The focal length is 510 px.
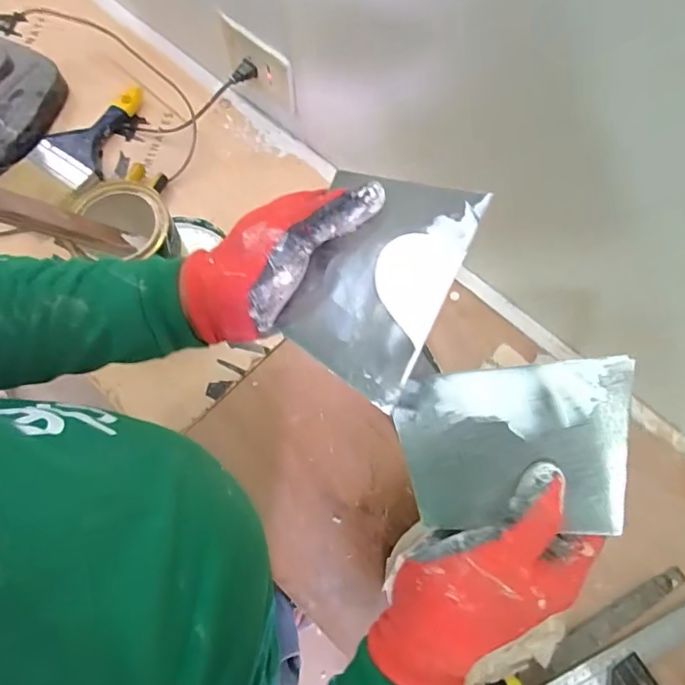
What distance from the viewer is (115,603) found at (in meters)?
0.230

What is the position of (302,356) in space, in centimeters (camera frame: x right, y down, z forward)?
(-4.7, 1.7, 60.0)

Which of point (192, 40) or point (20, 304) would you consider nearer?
point (20, 304)

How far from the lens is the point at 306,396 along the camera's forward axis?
1.924ft

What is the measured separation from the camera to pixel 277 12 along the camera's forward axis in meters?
0.607

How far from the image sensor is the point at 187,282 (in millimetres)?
329

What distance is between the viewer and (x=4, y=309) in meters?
0.327

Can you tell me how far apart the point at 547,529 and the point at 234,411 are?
1.266 ft

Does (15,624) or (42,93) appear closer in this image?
(15,624)

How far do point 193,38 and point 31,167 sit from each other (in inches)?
20.00

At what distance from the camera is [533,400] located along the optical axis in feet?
1.018

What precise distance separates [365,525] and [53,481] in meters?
0.361

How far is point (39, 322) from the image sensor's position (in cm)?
33.3

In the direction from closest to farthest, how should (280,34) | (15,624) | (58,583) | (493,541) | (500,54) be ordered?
(15,624)
(58,583)
(493,541)
(500,54)
(280,34)

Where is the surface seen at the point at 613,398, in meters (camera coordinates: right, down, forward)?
(0.153, 0.032, 0.294)

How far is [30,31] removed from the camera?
0.797m

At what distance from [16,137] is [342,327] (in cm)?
63.8

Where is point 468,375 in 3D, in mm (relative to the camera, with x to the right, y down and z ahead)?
(80, 21, 328)

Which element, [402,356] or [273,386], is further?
[273,386]

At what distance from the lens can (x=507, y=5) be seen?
0.475m

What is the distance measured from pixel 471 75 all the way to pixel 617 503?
43.8cm

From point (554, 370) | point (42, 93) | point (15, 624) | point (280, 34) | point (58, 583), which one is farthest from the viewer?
point (42, 93)

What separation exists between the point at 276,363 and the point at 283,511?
16.9 cm
